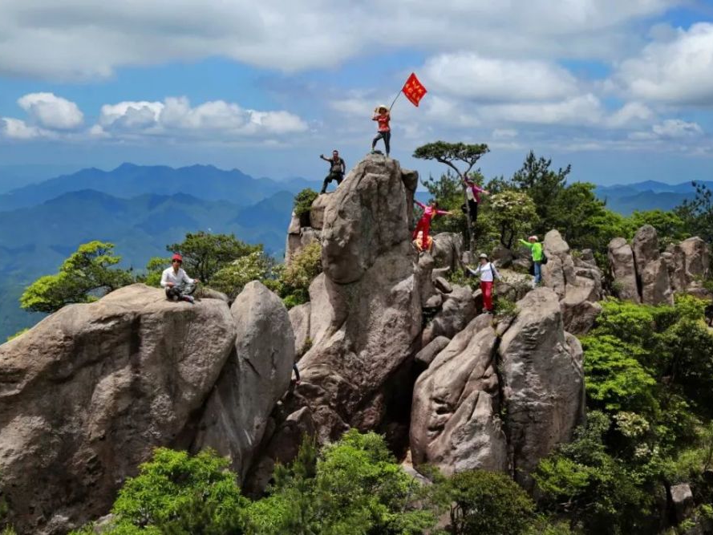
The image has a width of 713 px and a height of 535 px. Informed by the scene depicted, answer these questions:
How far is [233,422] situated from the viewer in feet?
71.5

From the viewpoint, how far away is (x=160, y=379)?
20126 mm

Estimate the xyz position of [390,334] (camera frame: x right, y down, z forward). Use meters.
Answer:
(1.59, 3.14, 28.93)

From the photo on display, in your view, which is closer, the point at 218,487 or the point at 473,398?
the point at 218,487

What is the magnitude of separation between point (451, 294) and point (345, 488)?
13.8 m

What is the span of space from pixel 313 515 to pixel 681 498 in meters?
19.6

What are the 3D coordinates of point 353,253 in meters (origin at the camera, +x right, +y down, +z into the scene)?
(-0.15, -0.67, 28.34)

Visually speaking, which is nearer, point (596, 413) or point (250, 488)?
point (250, 488)

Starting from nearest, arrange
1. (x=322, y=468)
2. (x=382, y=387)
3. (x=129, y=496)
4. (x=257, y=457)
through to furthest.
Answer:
(x=129, y=496)
(x=322, y=468)
(x=257, y=457)
(x=382, y=387)

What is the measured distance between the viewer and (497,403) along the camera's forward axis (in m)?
26.0

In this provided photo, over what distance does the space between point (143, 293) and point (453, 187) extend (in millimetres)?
46484

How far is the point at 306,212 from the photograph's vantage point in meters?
38.0

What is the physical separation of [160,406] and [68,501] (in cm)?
386

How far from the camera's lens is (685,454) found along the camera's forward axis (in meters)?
29.3

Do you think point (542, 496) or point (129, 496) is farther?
point (542, 496)

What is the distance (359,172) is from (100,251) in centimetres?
2887

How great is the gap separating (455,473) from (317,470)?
6.25m

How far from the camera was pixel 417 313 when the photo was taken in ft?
96.6

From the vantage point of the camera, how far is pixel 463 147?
43.6 meters

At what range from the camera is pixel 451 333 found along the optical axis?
29.7 metres

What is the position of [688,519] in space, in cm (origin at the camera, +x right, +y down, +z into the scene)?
(1505, 1142, 2792)

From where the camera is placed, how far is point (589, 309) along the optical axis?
112ft

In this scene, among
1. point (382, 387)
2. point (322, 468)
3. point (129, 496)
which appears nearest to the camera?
point (129, 496)
